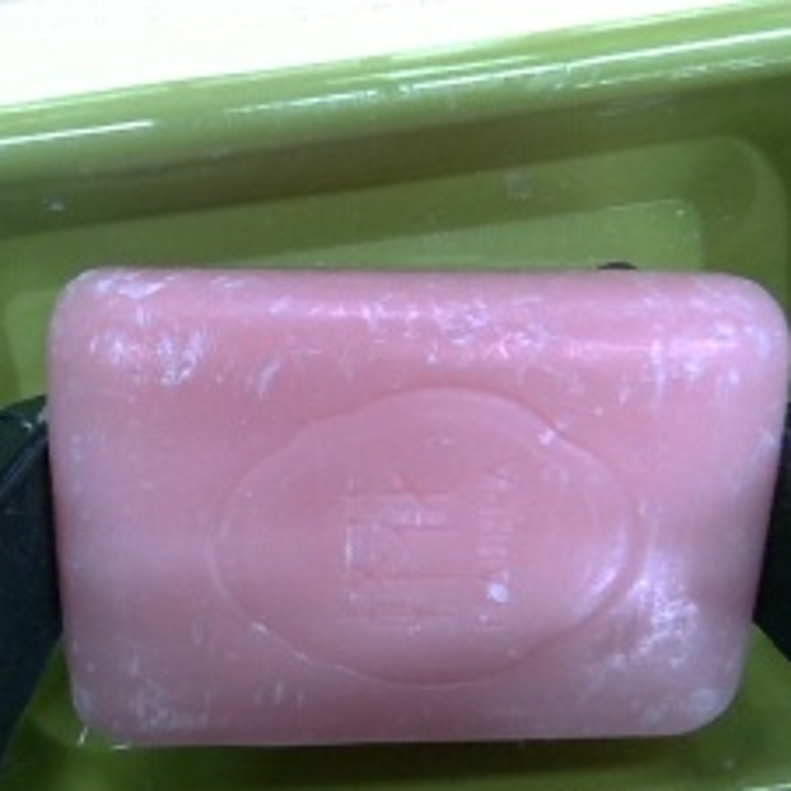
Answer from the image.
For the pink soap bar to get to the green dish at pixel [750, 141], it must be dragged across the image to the right.
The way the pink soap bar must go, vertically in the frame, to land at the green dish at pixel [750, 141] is up.
